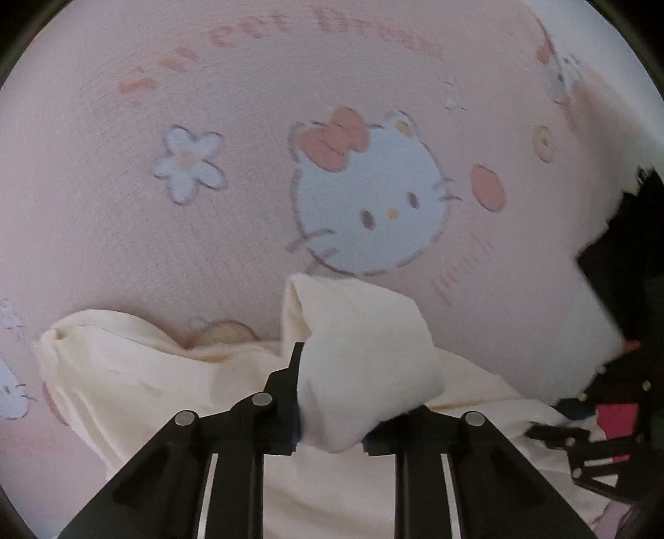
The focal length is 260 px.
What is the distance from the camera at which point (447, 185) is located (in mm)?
231

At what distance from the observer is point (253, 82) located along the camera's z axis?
0.14m

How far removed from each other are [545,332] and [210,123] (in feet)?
1.27

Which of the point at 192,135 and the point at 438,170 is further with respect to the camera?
the point at 438,170

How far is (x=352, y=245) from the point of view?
0.712 ft

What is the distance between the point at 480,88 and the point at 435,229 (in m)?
0.19

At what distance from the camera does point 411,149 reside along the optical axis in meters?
0.21

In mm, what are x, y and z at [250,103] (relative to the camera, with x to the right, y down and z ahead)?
(-59, -129, 149)

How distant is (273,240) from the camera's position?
0.20m

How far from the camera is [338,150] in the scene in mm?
192

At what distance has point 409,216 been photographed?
0.744ft

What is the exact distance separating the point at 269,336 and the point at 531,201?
0.36m

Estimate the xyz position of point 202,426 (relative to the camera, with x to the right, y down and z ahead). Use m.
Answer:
(-0.039, 0.045, 0.062)

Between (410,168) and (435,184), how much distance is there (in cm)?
3.2

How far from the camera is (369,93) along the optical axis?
0.569 ft

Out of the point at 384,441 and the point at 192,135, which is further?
the point at 192,135

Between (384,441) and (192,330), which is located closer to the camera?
(384,441)
